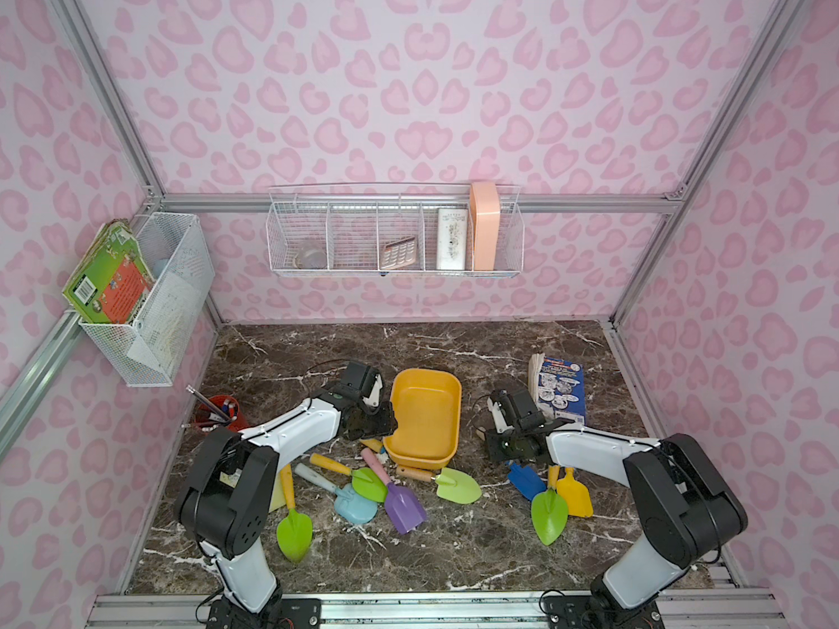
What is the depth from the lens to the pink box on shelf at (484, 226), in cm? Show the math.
Edge pixels: (484, 181), (484, 271)
Physical size ≈ 18.4 cm
Size in the image = 271 - 181 = 90 px
Focal length ≈ 420 px
Depth = focal length * physical size / size in the image = 420 * 18.4 / 90 = 85.9 cm
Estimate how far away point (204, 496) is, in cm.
49.4
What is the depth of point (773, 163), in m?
0.77
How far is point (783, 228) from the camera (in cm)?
75.4
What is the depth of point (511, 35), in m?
0.76
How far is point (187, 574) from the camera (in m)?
0.81
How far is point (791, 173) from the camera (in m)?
0.74
